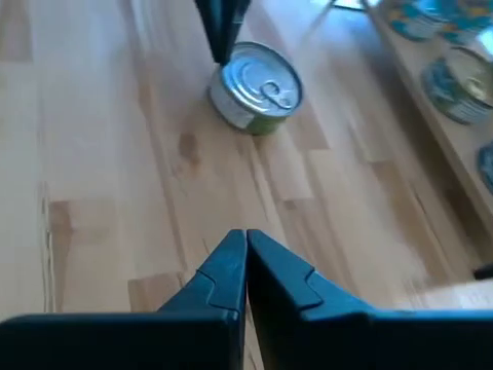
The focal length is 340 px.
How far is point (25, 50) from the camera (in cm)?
27.5
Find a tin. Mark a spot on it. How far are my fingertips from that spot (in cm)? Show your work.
Where the fingertips would meet: pixel (250, 242), depth ≈ 10.9 cm
Tin: pixel (256, 86), depth ≈ 30.2 cm
Ahead = object depth − fingertip depth = 30.2 − 10.9 = 19.3 cm
Right of the fingertips ≈ 2.4 cm
Down from the fingertips ≈ -10.8 cm
Straight-line distance = √(ahead² + right² + down²) = √(19.3² + 2.4² + (-10.8)²) = 22.2 cm
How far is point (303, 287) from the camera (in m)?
0.067
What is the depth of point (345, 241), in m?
0.302
